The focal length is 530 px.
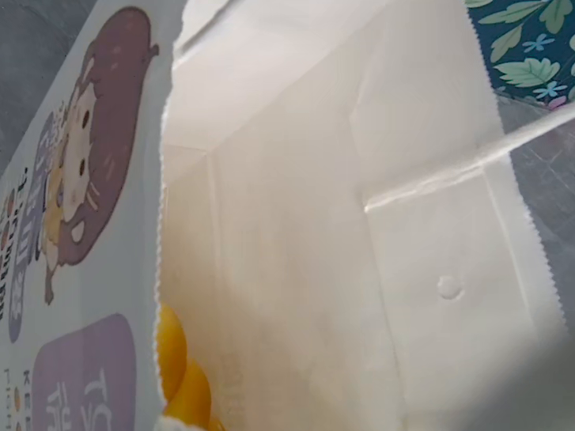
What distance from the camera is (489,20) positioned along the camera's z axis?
0.626 m

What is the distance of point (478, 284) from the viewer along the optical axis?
0.171 m

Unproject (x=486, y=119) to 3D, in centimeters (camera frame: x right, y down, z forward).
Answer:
(5.7, -2.8, 17.9)

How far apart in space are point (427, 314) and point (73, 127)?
0.118 metres

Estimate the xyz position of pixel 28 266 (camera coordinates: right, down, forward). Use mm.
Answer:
(-87, 17, 165)

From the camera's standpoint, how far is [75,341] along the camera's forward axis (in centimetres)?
11.8

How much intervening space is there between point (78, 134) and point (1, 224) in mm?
142

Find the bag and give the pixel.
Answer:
(286, 112)

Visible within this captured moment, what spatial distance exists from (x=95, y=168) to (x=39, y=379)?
2.53 inches

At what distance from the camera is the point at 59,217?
13.8 centimetres

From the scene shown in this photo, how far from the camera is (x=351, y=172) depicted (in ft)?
0.671

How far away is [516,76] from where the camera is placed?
72.5 centimetres

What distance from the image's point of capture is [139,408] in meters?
0.088

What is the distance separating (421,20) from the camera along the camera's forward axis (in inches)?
7.68
